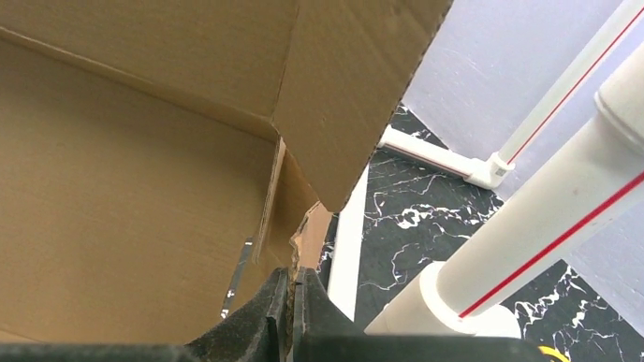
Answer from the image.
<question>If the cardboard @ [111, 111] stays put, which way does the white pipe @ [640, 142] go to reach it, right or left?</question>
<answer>Left.</answer>
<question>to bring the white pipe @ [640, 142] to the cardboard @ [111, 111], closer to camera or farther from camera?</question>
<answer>Farther.</answer>
